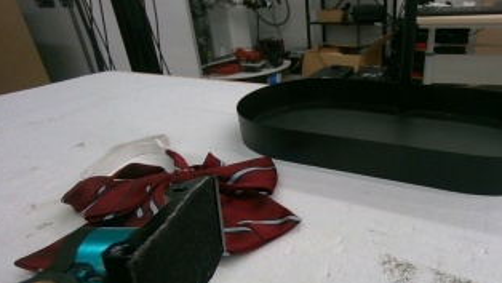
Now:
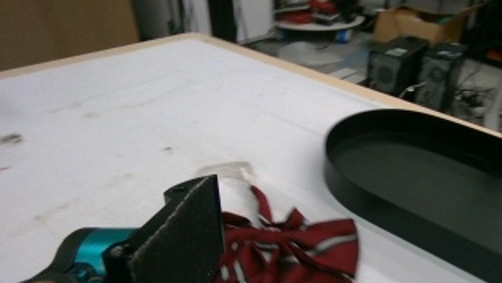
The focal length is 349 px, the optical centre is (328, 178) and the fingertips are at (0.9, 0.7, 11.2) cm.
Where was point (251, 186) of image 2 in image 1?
[167, 150]
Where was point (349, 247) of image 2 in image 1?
[266, 173]
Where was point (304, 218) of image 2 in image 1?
[220, 160]
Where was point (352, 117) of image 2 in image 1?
[262, 89]
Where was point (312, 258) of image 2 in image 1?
[230, 184]
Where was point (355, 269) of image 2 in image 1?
[274, 190]
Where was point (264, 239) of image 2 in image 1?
[179, 178]
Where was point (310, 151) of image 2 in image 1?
[228, 125]
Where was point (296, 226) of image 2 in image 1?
[211, 165]
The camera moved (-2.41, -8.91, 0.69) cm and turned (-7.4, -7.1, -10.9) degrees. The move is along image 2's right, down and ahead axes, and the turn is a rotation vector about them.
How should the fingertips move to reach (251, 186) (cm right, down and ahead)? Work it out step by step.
Match in image 1: (167, 150)
Lens distortion: small
With the camera's turn undone = (167, 150) rotated by (7.4, 7.1, 10.9) degrees = (226, 81)
Parallax in y = 81 - 186 = -105 px
Pixels from centre = 81 - 178 = -97 px
Depth = (focal length * move down - pixels from centre * move ahead) / parallax = (349 * (-8.91) - (-97) * 0.69) / (-105) = (-3109.59 - (-66.93)) / (-105) = -3042.66 / (-105) = 29.0 cm
Right of the camera = (x - centre x) * depth / focal length = (251 - 328) * 29.0 / 349 = -6.4 cm
Down from the camera = (y - centre y) * depth / focal length = (186 - 178) * 29.0 / 349 = 0.7 cm
Offset = (right, down, depth) - fingertips = (-6.4, 0.7, 29.0) - (0.9, 0.7, 11.2) = (-7.3, 0.0, 17.8) cm
Would closing now pinch that exact spot? no
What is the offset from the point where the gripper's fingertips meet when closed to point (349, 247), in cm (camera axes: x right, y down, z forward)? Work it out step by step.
Match in image 1: (266, 173)
Lens distortion: small
With the camera's turn undone = (266, 173) rotated by (7.4, 7.1, 10.9) degrees = (316, 121)
Parallax in y = 121 - 247 = -126 px
Pixels from centre = 121 - 178 = -57 px
Depth = (focal length * move down - pixels from centre * move ahead) / parallax = (349 * (-8.91) - (-57) * 0.69) / (-126) = (-3109.59 - (-39.33)) / (-126) = -3070.26 / (-126) = 24.4 cm
Right of the camera = (x - centre x) * depth / focal length = (349 - 328) * 24.4 / 349 = 1.5 cm
Down from the camera = (y - centre y) * depth / focal length = (247 - 178) * 24.4 / 349 = 4.8 cm
Offset = (right, down, depth) - fingertips = (1.5, 4.8, 24.4) - (0.9, 0.7, 11.2) = (0.6, 4.1, 13.2) cm
Would closing now pinch that exact spot? no
